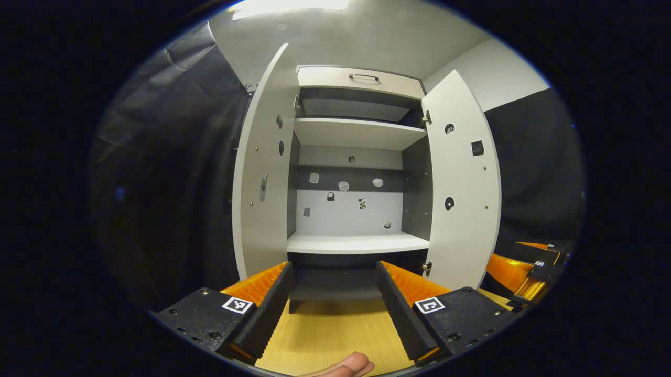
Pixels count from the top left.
The actual distance between the white shoe cabinet @ (357, 243) and the spot at (446, 195) is close to 34 cm.
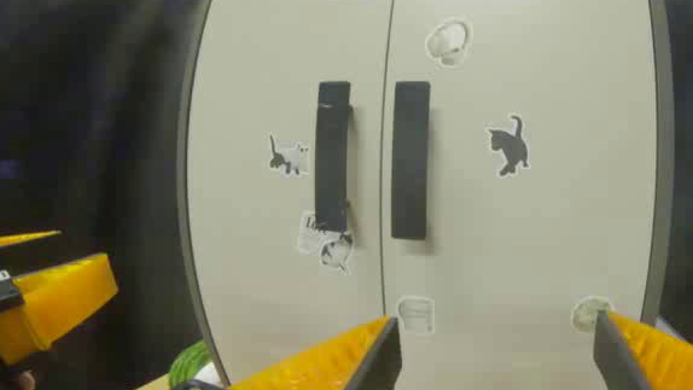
The actual distance between the spot at (249, 232) and the spot at (592, 302) is close to 35 cm.
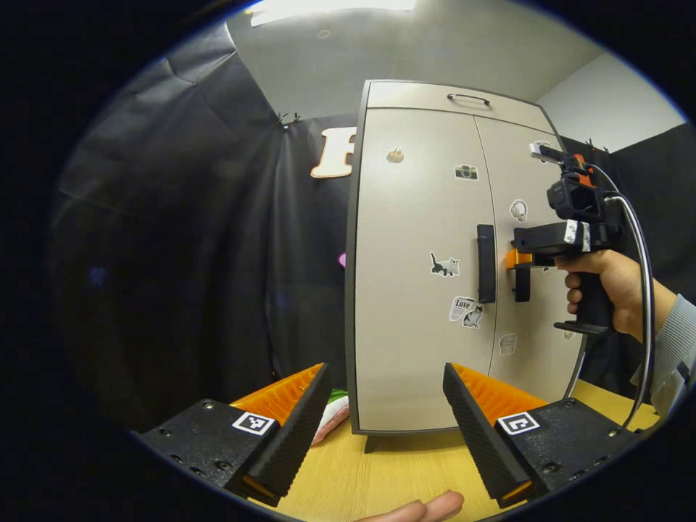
The actual distance between the top handle @ (468, 98) and the pale double-door shoe cabinet @ (403, 304) is close to 57 cm.
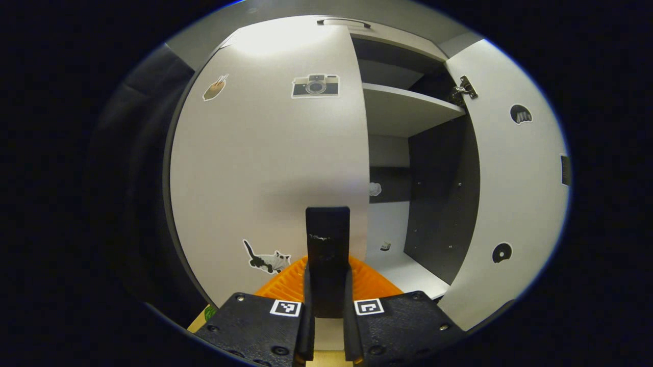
The actual distance between the shelves @ (403, 107) and the spot at (215, 232) is close to 36 cm.
